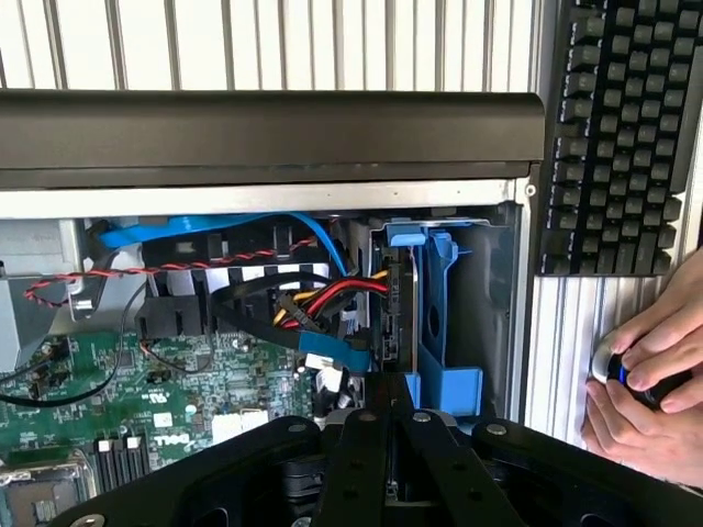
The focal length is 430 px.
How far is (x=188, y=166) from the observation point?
168mm

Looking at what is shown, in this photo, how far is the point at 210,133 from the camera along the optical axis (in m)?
0.17

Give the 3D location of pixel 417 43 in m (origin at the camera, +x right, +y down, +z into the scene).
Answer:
(0.052, -0.175, 0.334)

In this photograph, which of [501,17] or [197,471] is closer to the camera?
[197,471]

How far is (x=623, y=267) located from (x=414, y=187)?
27.4 centimetres

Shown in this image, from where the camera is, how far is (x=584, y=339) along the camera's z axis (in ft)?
1.35

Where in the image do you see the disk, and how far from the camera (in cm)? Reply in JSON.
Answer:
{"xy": [399, 313], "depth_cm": 20.2}

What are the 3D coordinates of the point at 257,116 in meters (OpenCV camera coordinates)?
(-0.037, -0.060, 0.169)

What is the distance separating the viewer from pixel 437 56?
33.8 cm

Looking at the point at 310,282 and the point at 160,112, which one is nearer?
the point at 160,112

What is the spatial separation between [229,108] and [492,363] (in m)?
0.18

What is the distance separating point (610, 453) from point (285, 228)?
0.37m

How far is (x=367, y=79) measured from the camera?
0.34 metres

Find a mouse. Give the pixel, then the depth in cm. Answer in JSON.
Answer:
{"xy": [660, 393], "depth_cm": 37.3}

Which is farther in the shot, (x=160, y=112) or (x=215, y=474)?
(x=160, y=112)

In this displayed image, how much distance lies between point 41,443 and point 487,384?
33.9 centimetres

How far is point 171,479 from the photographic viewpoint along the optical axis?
3.14 inches

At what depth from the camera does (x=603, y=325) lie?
16.15 inches

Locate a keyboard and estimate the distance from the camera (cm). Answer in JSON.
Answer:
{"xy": [615, 132], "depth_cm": 33.7}

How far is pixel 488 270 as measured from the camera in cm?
24.2
